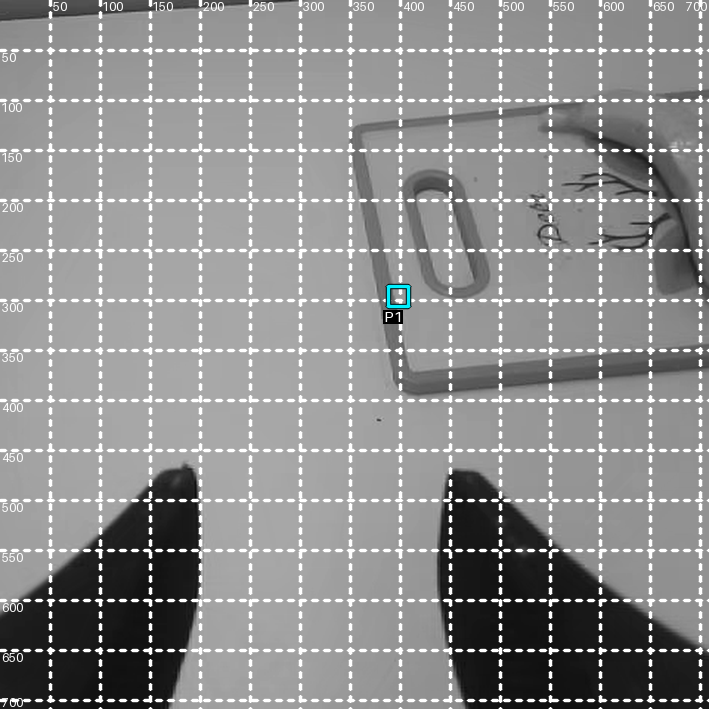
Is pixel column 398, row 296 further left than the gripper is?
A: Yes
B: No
B

